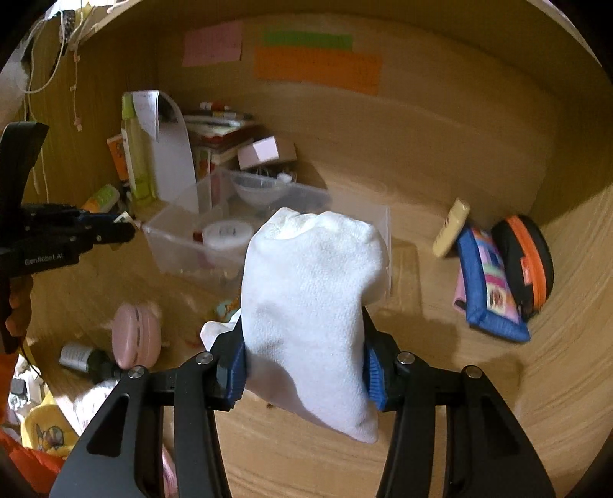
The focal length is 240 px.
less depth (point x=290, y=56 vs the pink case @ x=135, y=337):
pink case @ x=135, y=337
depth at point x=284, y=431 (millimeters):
155
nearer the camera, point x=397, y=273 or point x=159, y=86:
point x=397, y=273
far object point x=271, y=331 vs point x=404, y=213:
point x=404, y=213
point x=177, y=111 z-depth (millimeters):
237
